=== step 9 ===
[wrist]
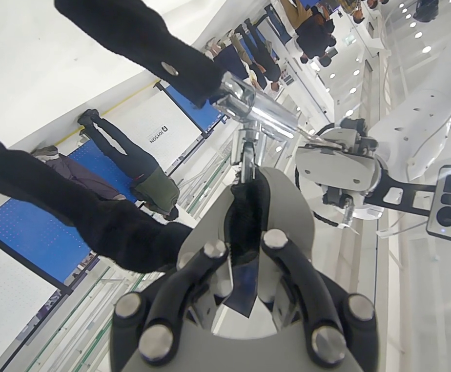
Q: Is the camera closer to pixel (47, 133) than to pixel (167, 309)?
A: nope
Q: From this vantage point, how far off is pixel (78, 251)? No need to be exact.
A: ~2.6m
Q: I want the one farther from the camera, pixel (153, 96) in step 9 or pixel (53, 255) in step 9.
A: pixel (153, 96) in step 9
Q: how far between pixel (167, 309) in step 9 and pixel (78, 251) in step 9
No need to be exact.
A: ~3.1m
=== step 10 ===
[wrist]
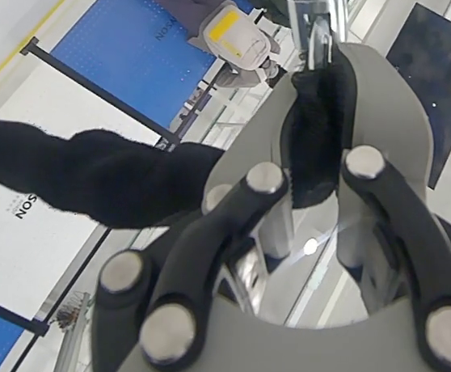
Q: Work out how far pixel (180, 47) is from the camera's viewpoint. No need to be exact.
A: ~2.9m
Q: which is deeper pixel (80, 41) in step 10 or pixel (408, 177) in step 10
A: pixel (80, 41) in step 10
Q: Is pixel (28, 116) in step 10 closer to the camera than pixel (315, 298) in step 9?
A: nope
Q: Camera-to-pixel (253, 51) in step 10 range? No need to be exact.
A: ~2.3m
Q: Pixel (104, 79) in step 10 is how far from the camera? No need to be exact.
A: ~2.9m
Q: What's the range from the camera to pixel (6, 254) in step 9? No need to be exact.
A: ~2.3m
